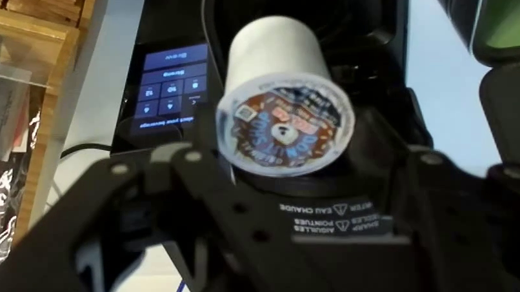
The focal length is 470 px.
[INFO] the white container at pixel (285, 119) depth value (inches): 6
